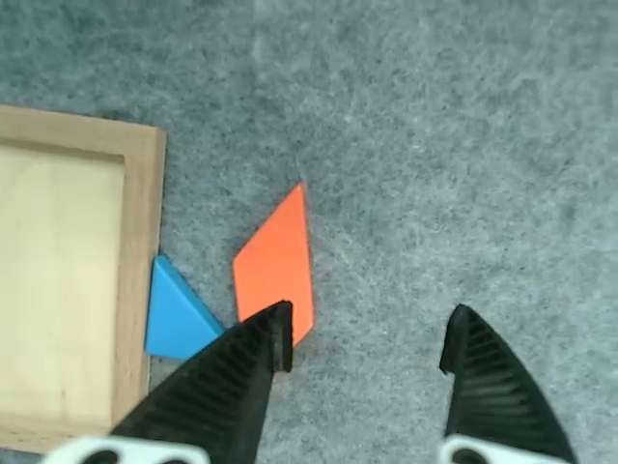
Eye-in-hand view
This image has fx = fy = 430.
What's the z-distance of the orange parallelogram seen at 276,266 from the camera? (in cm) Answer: around 14.7 cm
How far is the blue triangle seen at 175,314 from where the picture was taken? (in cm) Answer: around 15.0 cm
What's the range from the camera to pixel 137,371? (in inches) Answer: around 6.0 in
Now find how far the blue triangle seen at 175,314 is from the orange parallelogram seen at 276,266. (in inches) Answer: around 1.5 in
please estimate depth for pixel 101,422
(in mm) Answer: around 163 mm
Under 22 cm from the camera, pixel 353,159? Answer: yes
